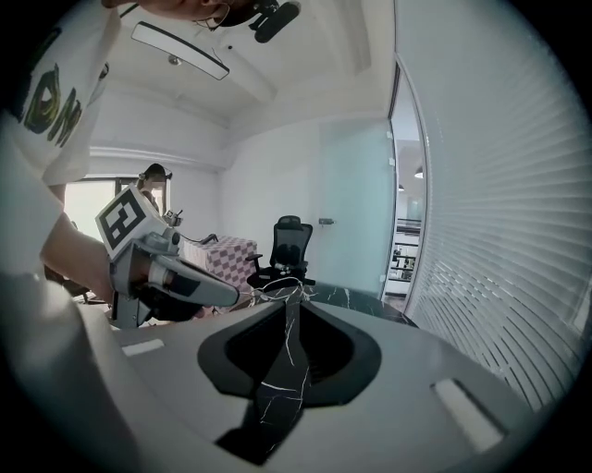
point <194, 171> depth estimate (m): 2.2
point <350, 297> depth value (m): 0.7
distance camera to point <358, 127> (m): 1.5
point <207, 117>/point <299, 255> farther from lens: point <207, 117>
